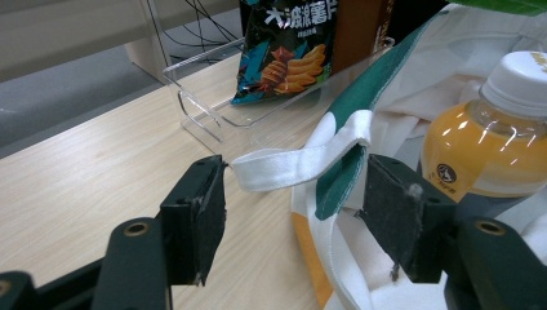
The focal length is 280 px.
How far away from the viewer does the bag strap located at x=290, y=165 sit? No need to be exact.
17 centimeters.

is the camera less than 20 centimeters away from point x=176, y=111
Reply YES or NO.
NO.

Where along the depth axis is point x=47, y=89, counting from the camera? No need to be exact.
173 centimeters.

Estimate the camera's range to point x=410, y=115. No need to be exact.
33 centimeters.

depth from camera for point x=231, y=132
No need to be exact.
25 centimeters.

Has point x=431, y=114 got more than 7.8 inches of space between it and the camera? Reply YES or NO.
YES.

